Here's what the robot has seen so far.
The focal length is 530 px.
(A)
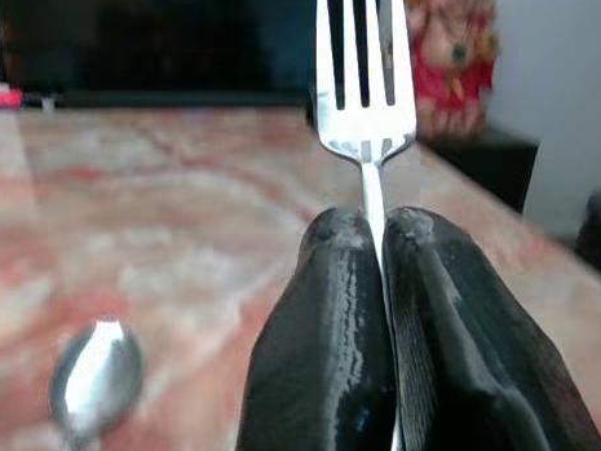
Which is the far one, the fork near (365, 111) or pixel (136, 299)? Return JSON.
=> {"value": "pixel (136, 299)"}
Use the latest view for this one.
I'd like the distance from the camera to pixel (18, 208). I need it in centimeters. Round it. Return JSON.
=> {"value_cm": 46}
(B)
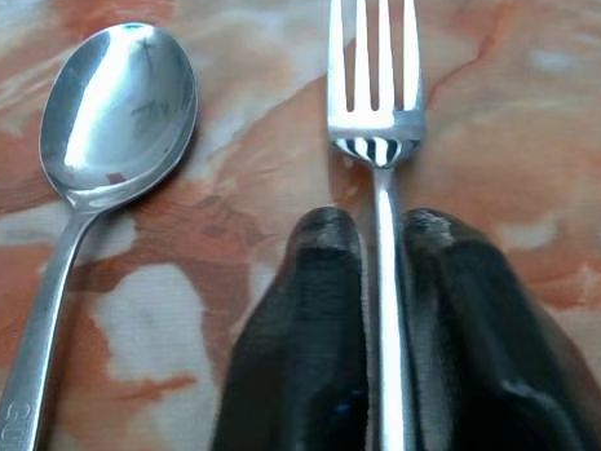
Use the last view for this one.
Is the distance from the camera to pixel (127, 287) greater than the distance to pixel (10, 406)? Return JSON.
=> {"value": true}
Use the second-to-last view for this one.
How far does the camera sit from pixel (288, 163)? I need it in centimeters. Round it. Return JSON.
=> {"value_cm": 62}
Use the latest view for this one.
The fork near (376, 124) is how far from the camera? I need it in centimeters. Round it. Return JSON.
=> {"value_cm": 14}
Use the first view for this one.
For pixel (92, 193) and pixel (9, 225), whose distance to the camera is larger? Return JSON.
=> {"value": "pixel (92, 193)"}
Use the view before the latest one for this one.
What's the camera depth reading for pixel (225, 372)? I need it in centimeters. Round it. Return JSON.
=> {"value_cm": 26}
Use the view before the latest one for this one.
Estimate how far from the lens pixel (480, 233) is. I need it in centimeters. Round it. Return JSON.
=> {"value_cm": 45}
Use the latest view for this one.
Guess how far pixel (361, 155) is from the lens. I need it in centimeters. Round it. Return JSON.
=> {"value_cm": 13}
